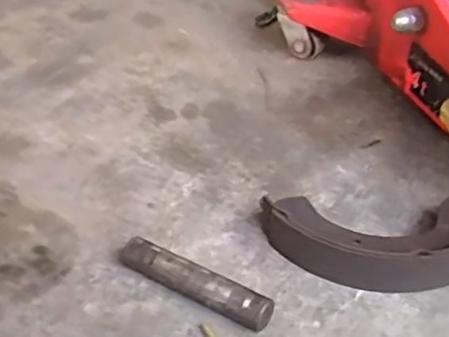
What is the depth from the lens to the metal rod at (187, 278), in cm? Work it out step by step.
Edges: (124, 246), (270, 319)
Actual size across the line of sight ≈ 12.4 cm
Apparent size = sqrt((270 - 124)^2 + (319 - 246)^2) = 163 px
Focal length ≈ 620 px
Depth = focal length * actual size / apparent size = 620 * 12.4 / 163 = 47.2 cm
